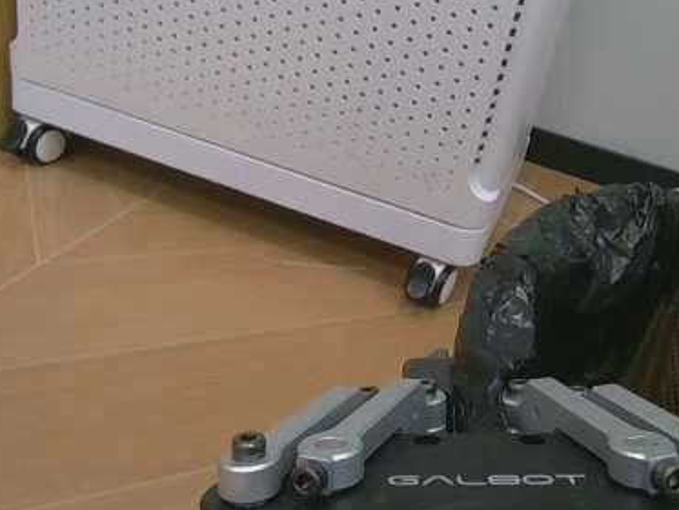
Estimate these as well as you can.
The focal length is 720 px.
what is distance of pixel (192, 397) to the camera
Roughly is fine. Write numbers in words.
Sixty centimetres
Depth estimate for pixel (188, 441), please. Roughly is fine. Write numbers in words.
Fifty-seven centimetres
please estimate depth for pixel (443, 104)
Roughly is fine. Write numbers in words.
Sixty-five centimetres
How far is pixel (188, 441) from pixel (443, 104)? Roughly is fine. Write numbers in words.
Thirty-six centimetres
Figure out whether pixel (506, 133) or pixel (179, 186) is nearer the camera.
Pixel (506, 133)
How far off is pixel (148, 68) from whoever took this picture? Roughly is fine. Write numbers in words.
Seventy-six centimetres
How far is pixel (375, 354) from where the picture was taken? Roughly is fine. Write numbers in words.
Sixty-eight centimetres
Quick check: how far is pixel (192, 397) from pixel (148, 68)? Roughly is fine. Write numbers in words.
Thirty-five centimetres
